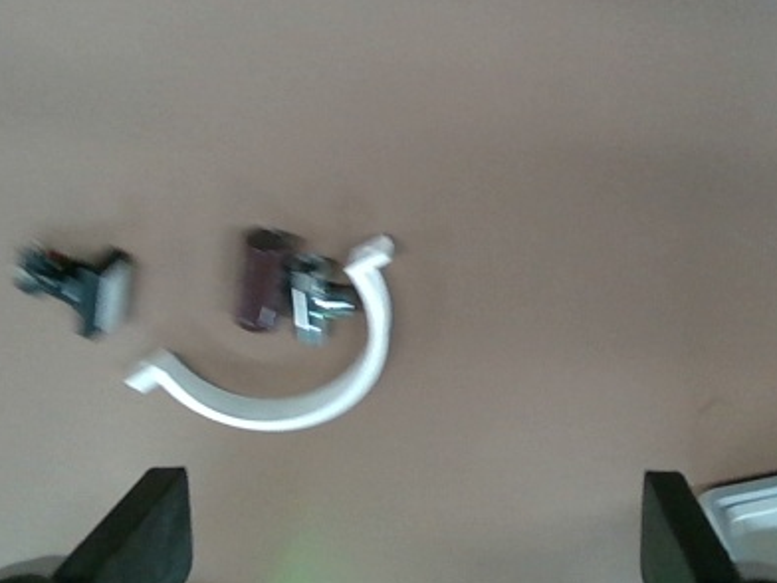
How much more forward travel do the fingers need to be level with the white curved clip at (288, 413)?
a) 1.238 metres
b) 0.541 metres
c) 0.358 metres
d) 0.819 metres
c)
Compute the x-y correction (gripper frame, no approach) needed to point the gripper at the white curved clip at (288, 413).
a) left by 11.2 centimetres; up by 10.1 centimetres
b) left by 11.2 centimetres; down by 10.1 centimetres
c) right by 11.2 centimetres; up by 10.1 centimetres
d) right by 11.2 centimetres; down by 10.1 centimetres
b)
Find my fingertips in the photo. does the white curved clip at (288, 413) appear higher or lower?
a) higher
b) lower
a)
